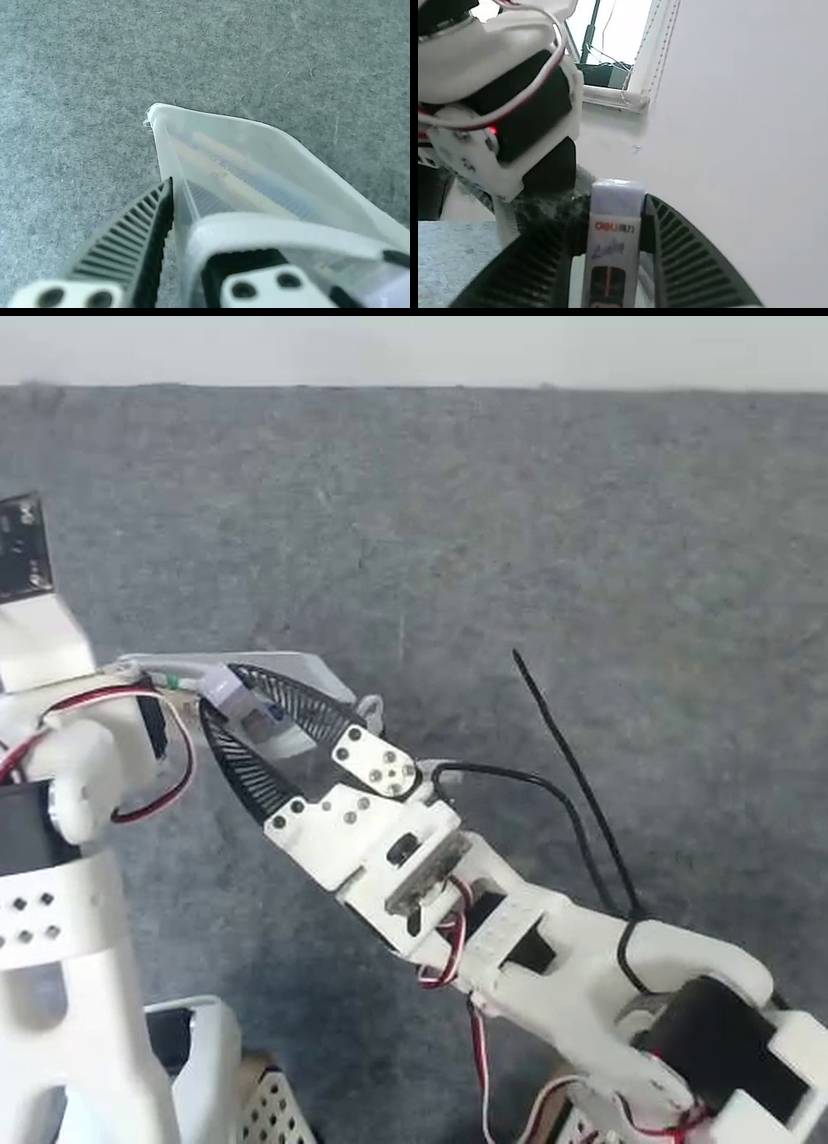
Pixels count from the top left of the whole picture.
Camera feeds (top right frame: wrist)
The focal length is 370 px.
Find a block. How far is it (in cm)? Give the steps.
Position in the image: (610, 262)
Edges: (586, 252), (638, 257)
Size in pixels = sqrt((638 - 586)**2 + (257 - 252)**2) = 52 px
Real size ~ 1.7 cm
Depth = focal length * real size / size in pixels = 370 * 1.7 / 52 = 12.1 cm
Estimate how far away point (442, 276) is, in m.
0.425
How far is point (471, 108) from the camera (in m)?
0.117
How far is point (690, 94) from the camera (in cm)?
61.9
